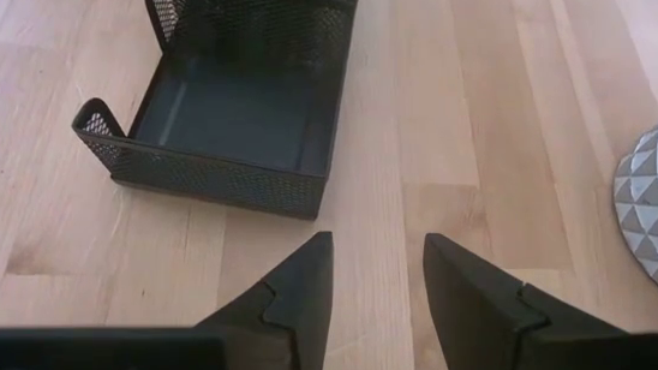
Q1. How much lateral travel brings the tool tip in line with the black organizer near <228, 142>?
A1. From here, 0.072 m to the left.

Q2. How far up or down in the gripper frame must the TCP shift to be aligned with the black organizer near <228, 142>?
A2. Move 0.009 m up.

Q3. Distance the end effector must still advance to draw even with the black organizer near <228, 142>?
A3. It's 0.111 m.

